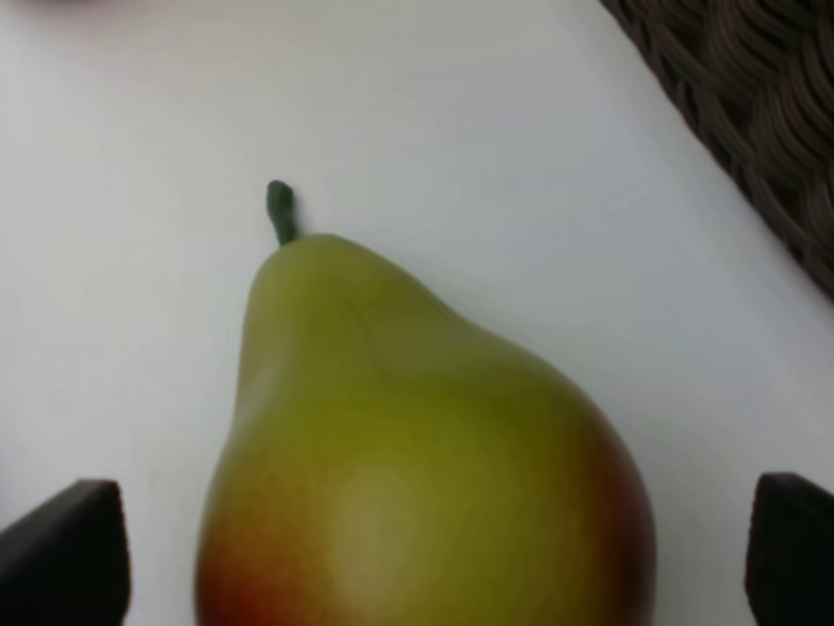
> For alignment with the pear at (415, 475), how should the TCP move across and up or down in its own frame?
I'd say 0.5 cm left and 2.1 cm up.
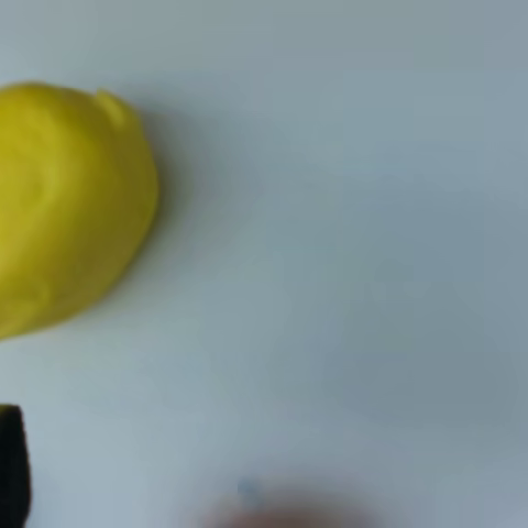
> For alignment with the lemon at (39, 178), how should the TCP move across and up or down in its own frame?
I'd say 6.6 cm left and 2.9 cm up.
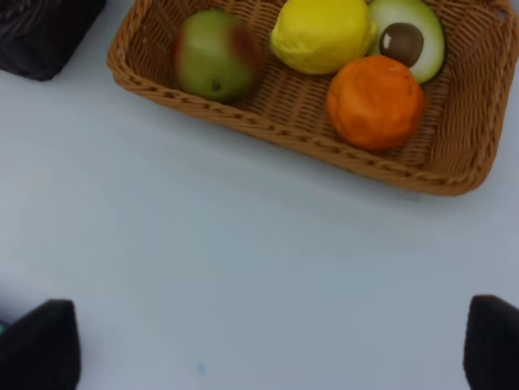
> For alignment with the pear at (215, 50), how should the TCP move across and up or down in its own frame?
I'd say 3.5 cm left and 3.7 cm up.
